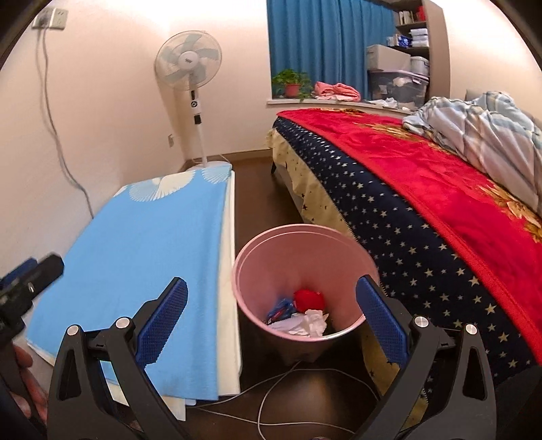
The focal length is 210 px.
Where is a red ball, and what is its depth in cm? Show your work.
Pixel: (308, 298)
Endpoints: (293, 302), (324, 298)
Span in pixels = √((324 − 293)² + (302 − 298)²) = 31 px
Physical span ≈ 7.7 cm
Depth = focal length × physical span / span in pixels = 210 × 7.7 / 31 = 52.2 cm
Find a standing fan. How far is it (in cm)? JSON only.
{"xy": [188, 61], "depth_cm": 91.7}
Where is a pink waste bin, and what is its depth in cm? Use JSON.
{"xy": [298, 233], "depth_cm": 43.4}
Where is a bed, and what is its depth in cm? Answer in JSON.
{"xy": [423, 189], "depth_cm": 26.2}
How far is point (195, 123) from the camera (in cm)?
130.4
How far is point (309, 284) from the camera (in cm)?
49.9
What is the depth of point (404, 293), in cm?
24.1
